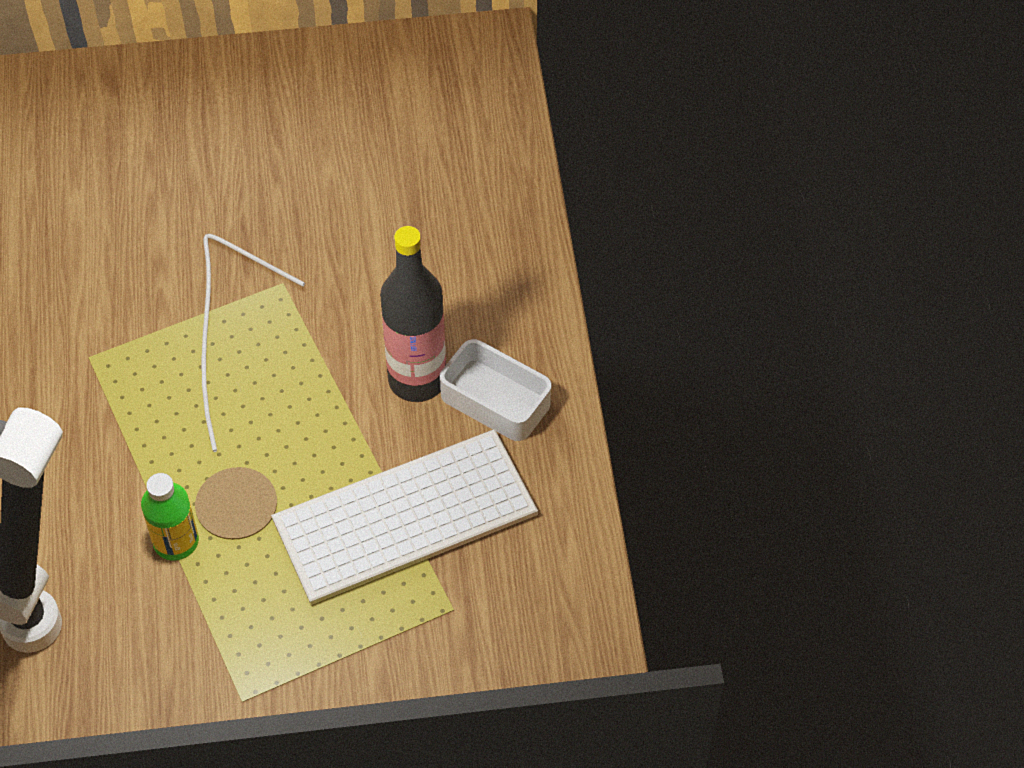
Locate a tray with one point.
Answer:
[495, 390]

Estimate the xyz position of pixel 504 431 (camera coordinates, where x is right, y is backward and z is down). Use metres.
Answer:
(-0.009, -2.532, 0.060)

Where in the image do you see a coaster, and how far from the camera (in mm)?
[236,503], 2480 mm

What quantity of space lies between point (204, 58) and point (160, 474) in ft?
2.59

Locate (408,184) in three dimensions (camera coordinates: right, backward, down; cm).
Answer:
(-14.3, -276.3, -27.5)

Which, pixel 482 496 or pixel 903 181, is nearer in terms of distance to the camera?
pixel 482 496

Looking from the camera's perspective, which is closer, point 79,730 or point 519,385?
point 79,730

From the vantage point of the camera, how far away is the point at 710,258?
384.3 centimetres

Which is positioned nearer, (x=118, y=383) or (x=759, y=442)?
(x=118, y=383)

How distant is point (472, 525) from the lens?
245.0 centimetres

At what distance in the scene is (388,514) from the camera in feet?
8.06

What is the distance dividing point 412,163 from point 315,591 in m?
0.68

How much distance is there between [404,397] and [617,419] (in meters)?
1.13

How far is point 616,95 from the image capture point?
4.07 metres

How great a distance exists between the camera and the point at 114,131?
2.81 meters

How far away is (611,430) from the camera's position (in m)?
3.63

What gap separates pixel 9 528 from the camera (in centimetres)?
211.8

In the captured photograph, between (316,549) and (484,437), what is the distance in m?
0.26

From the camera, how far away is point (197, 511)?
2.47 metres
